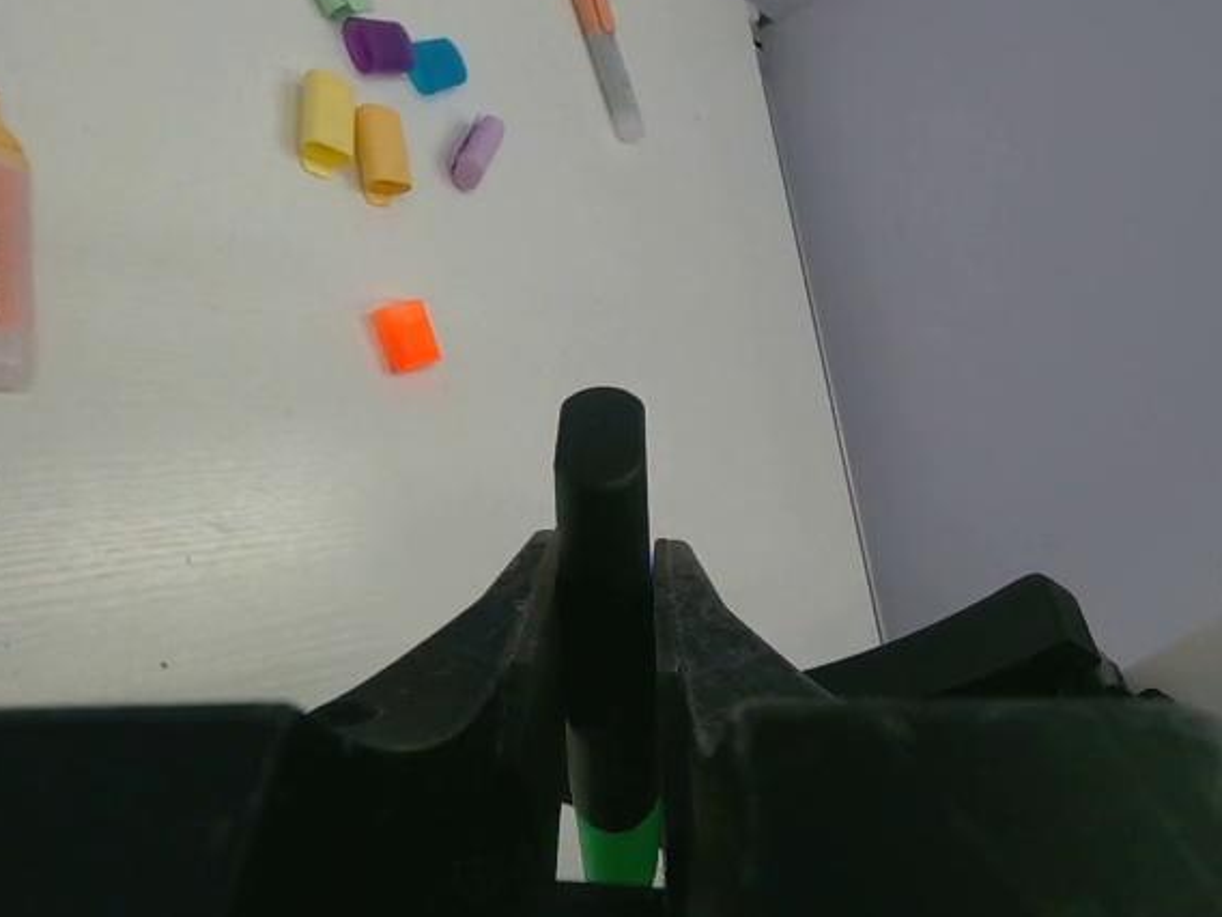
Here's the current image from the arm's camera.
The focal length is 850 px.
Estimate depth: the orange cap at <405, 330>. [cm] Return JSON. -> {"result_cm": 39.1}
Would the orange cap at <405, 330> go between two walls 6 cm apart? Return JSON. -> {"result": true}
